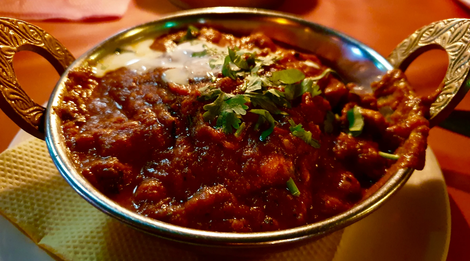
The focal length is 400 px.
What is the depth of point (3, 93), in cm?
16.1
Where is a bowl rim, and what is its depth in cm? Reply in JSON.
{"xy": [189, 232], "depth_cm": 13.5}
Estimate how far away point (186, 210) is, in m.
0.146
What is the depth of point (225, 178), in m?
0.157
